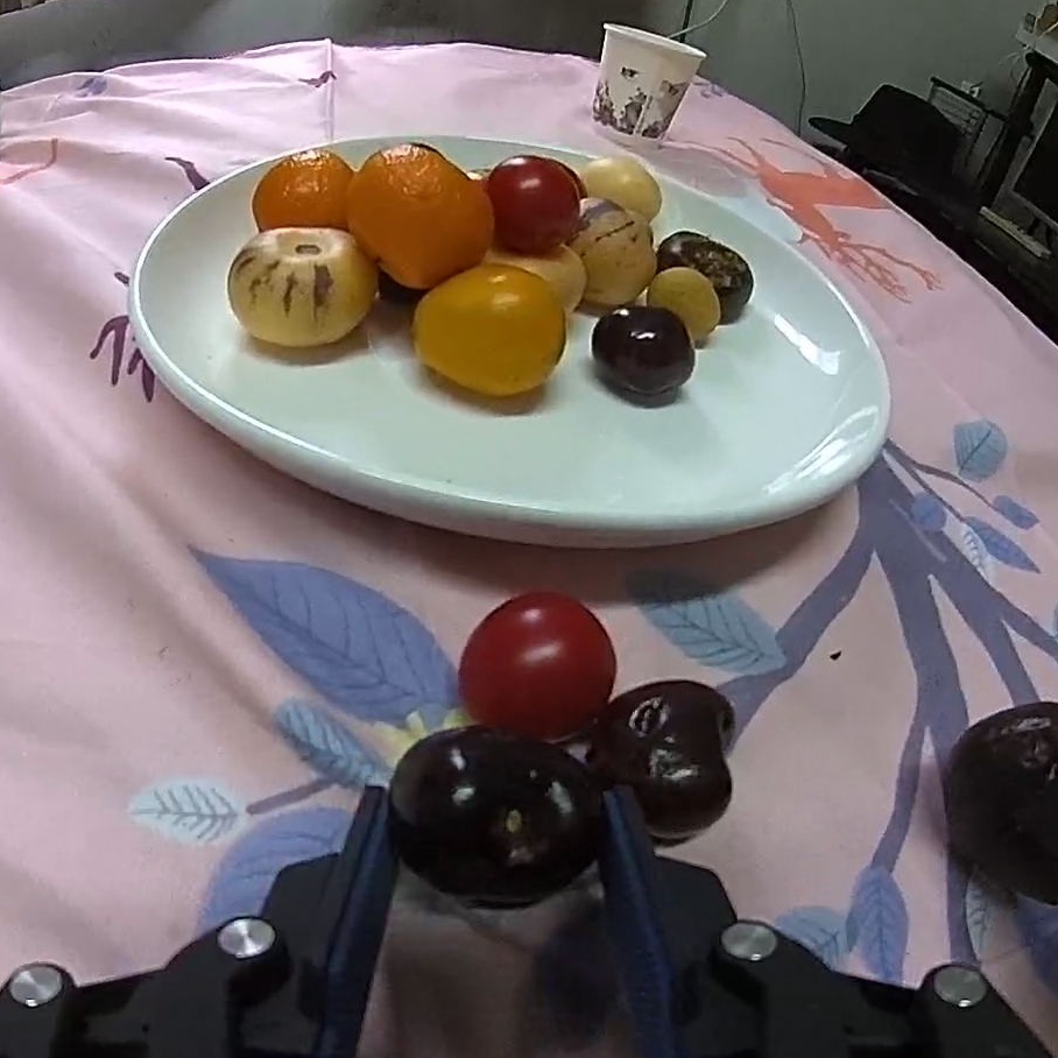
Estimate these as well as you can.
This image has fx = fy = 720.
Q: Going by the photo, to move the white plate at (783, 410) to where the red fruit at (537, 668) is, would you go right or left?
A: left
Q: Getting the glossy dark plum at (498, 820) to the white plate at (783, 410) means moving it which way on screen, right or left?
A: right
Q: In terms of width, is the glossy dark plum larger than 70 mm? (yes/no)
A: No
